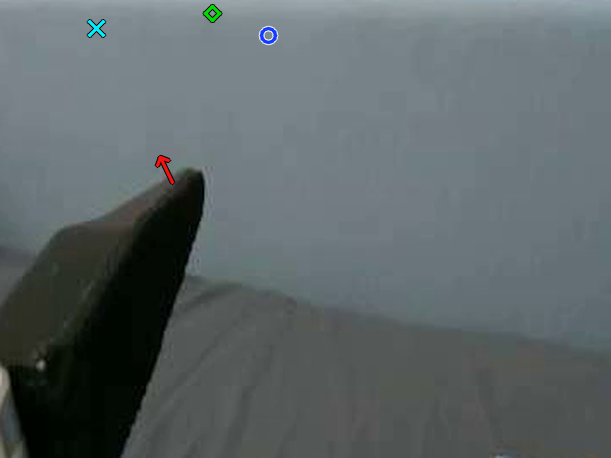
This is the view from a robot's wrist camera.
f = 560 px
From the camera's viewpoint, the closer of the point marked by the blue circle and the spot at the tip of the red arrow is the point marked by the blue circle.
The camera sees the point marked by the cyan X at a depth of 61.6 cm.
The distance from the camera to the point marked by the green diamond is 56.8 cm.
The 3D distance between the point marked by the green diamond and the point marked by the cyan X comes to 13.6 cm.
